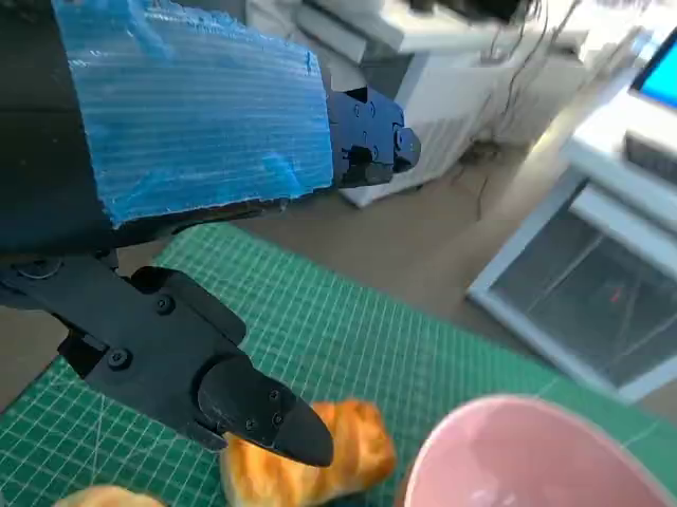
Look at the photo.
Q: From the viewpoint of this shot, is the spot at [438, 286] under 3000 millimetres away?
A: yep
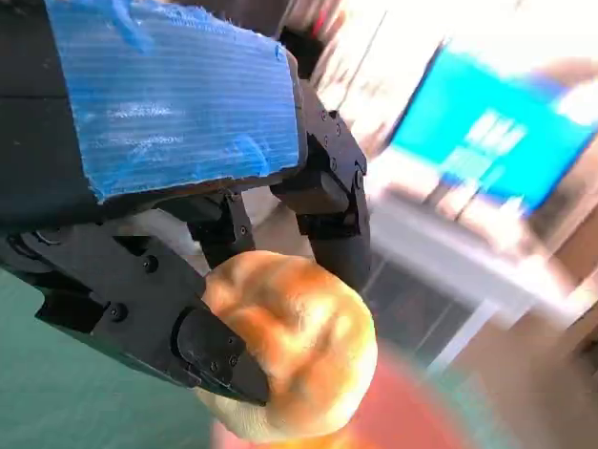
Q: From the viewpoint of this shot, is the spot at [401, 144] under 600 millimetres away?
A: nope
